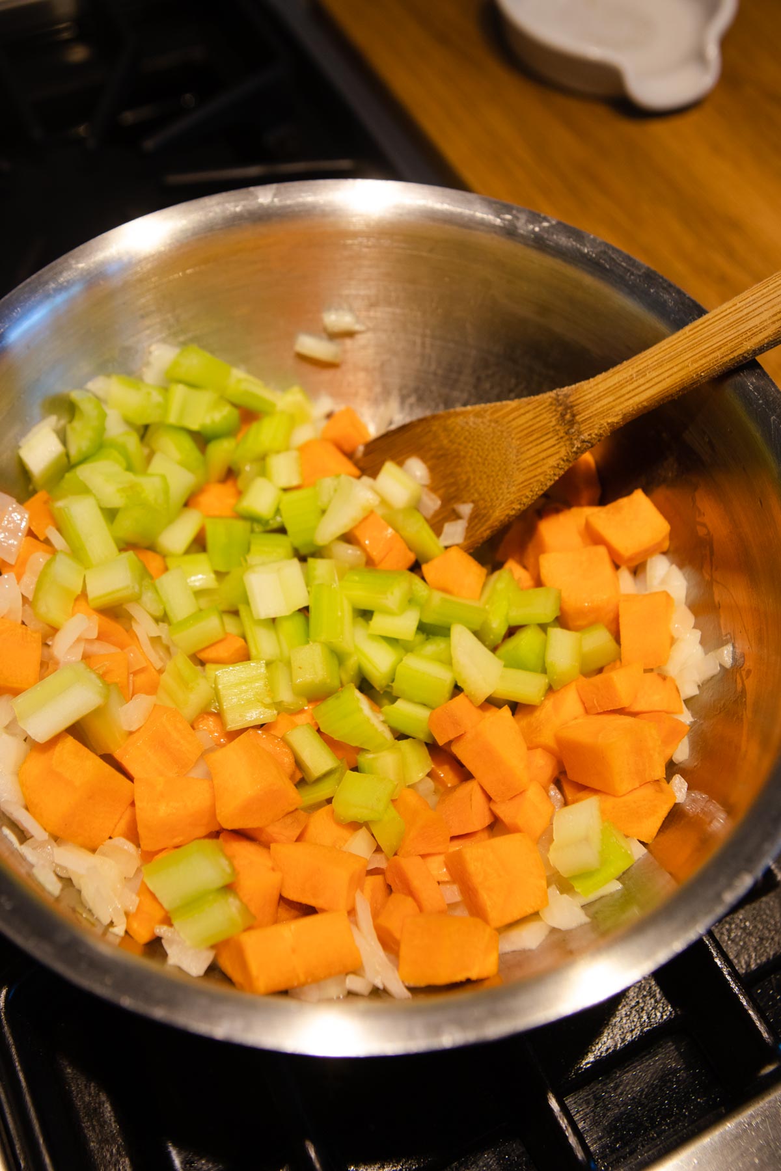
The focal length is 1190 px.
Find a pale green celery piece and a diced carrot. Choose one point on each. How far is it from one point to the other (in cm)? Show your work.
Pale green celery piece: pixel (58, 700), depth ~ 28.3 cm
Diced carrot: pixel (289, 954), depth ~ 25.8 cm
Difference across the image ~ 7.8 cm
Depth difference = 28.3 - 25.8 = 2.5 cm
Distance = sqrt(difference across the image**2 + depth difference**2) = sqrt(7.8**2 + 2.5**2) = 8.2 cm
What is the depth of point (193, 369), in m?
0.35
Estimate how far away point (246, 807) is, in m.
0.28
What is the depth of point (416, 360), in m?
0.38
